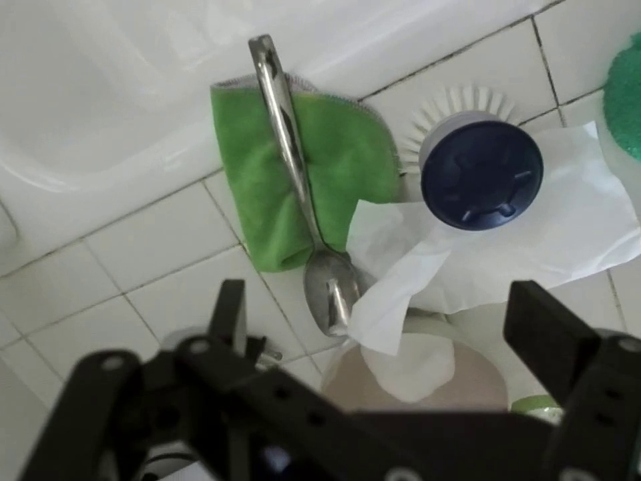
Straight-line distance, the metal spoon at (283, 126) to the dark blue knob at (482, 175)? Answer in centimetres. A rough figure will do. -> ~12 centimetres
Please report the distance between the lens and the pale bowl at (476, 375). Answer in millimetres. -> 354 millimetres or so.
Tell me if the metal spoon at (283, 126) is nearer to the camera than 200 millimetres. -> no
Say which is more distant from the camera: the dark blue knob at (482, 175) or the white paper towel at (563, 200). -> My answer is the white paper towel.
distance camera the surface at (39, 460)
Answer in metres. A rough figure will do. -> Looks like 0.08 metres.
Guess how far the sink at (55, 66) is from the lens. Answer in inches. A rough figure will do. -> Roughly 13 inches.
